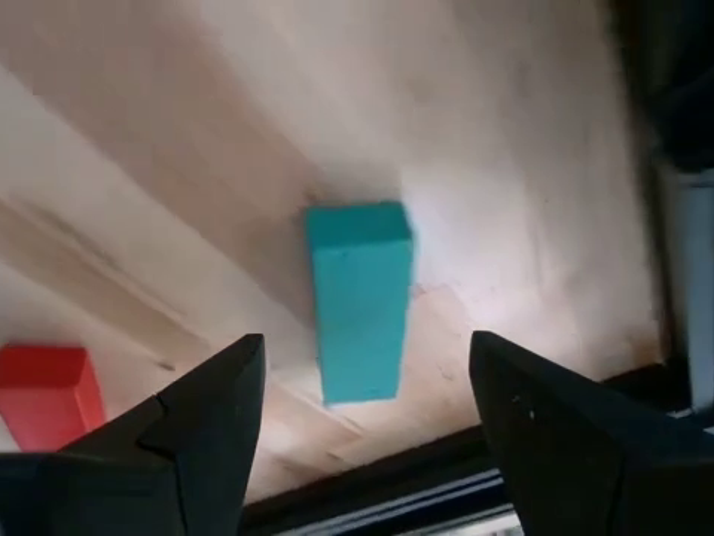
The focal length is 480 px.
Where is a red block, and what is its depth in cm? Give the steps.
Pixel: (42, 387)
Edge pixels: (1, 414), (90, 364)
Apparent size = sqrt((90 - 1)**2 + (414 - 364)**2) = 102 px
Real size ~ 2.8 cm
Depth = focal length * real size / apparent size = 480 * 2.8 / 102 = 13.2 cm
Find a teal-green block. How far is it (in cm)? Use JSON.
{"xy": [359, 235], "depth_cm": 10.9}
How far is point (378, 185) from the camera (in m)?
0.113
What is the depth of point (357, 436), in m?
0.211
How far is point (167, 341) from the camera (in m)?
0.147
